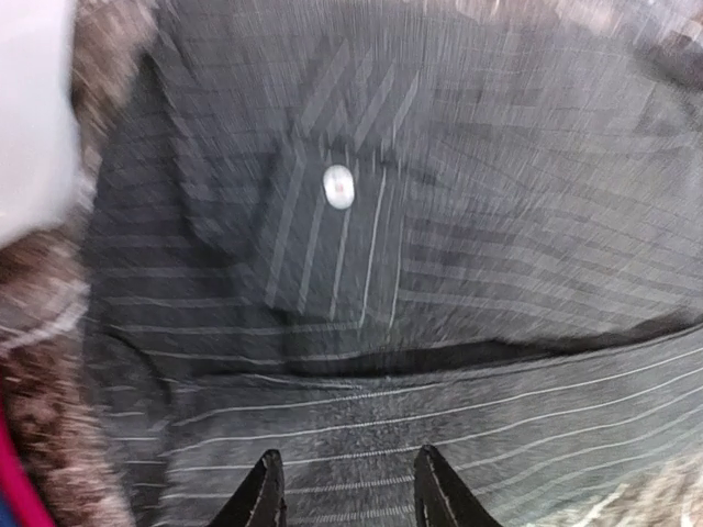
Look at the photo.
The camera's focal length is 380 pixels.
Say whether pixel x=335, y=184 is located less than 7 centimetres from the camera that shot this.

no

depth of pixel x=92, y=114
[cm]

approx. 14.6 centimetres

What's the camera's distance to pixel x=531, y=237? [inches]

approx. 6.2 inches

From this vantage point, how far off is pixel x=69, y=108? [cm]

approx. 13.9 centimetres

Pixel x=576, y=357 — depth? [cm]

approx. 14.7 centimetres

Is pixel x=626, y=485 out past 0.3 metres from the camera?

no

